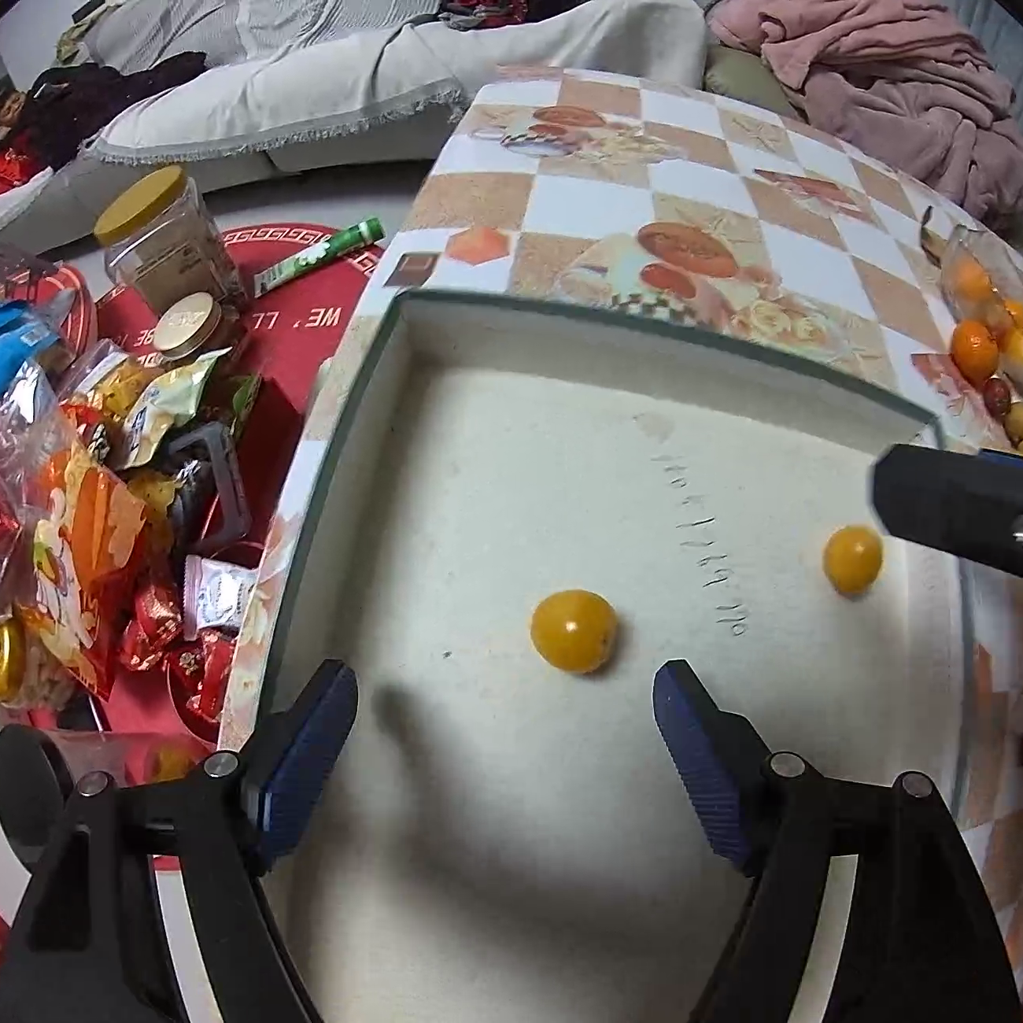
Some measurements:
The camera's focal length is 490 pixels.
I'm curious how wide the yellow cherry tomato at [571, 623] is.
Roughly 0.9 in.

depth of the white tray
Roughly 4.6 in.

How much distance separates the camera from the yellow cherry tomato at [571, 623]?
Roughly 4.7 in.

